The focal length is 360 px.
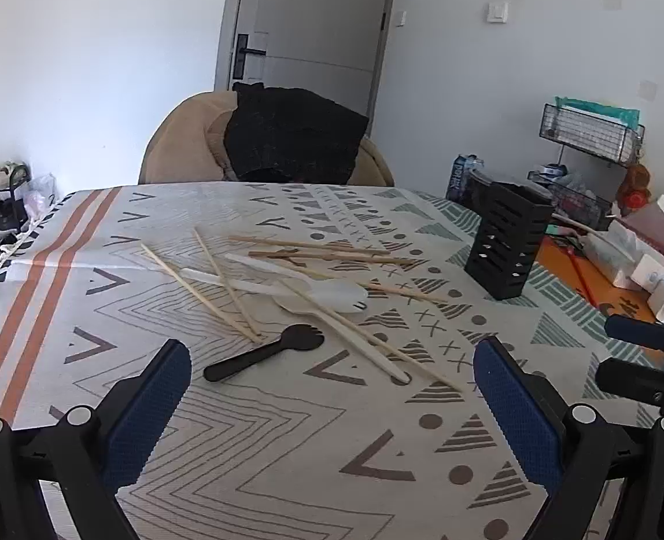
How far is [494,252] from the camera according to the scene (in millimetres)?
397

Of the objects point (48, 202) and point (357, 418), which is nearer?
point (357, 418)

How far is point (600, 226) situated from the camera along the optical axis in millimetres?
660

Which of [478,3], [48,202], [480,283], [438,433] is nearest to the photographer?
[438,433]

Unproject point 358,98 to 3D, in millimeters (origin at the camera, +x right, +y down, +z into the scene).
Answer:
(147, -948, 1809)

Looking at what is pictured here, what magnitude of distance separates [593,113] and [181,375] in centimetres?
94.1

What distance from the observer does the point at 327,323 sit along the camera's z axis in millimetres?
311

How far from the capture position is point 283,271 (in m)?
0.358

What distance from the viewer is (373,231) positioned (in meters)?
0.502

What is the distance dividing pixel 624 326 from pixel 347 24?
6.235ft

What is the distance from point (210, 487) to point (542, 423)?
176 millimetres

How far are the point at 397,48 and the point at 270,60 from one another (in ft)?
2.169

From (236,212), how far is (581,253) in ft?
2.178

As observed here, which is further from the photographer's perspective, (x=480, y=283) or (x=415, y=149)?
(x=415, y=149)

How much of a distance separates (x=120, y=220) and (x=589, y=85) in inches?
45.75

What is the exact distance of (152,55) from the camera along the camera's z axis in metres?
1.305

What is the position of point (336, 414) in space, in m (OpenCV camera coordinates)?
(0.003, 0.099, 0.230)

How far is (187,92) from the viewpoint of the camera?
1471 mm

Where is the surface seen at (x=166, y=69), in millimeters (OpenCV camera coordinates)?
(-795, -940, 1372)

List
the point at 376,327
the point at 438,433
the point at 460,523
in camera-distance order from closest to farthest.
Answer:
the point at 460,523, the point at 438,433, the point at 376,327

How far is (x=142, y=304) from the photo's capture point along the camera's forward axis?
286mm

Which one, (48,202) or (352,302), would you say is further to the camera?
(48,202)

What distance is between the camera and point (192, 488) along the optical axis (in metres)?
0.163
